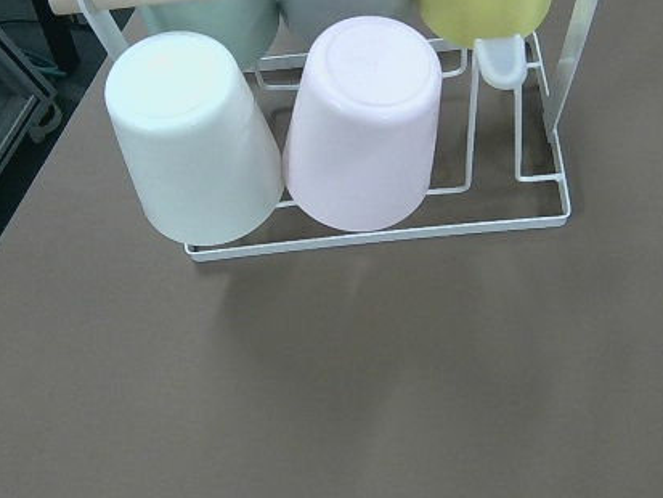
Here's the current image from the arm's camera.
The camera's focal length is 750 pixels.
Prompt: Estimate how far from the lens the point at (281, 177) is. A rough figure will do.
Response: Relative to the camera, the point at (281, 177) sits at a depth of 37 cm.

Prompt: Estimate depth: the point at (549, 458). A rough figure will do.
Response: By my estimate, the point at (549, 458) is 40 cm from the camera.

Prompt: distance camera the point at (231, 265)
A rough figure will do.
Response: The z-distance from the camera to the point at (231, 265) is 45 cm.

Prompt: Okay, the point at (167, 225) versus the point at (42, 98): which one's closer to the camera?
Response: Between the point at (167, 225) and the point at (42, 98), the lens is nearest to the point at (167, 225).

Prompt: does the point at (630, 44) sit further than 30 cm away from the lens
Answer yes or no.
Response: yes

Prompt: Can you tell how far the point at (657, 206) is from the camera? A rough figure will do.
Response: In camera coordinates, the point at (657, 206) has a depth of 44 cm.

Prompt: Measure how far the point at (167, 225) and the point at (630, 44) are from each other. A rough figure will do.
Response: Straight-line distance, the point at (167, 225) to the point at (630, 44): 32 cm.

